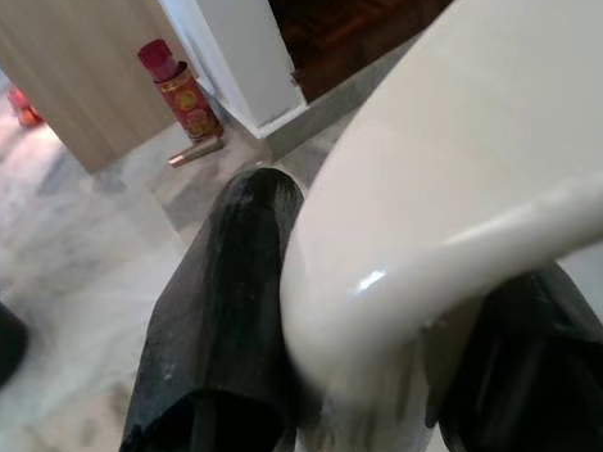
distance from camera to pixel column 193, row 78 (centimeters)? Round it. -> About 130 centimeters.
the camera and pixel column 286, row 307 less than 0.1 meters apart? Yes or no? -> Yes.
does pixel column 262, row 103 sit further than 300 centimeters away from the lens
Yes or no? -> No.
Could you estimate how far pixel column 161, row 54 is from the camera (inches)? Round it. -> About 50 inches.
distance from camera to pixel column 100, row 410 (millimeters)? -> About 995 millimeters.
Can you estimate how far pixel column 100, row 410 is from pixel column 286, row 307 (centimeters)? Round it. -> About 106 centimeters.
